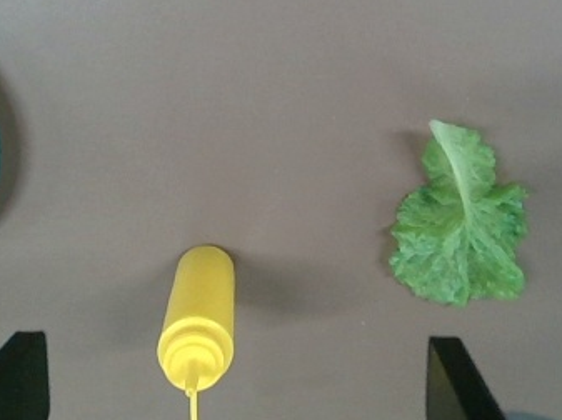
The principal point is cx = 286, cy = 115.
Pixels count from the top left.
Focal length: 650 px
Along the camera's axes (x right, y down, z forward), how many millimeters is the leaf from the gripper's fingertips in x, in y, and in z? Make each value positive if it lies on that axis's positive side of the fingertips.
(147, 32, 349)
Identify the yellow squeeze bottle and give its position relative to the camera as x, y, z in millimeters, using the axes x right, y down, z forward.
(-56, 144, 394)
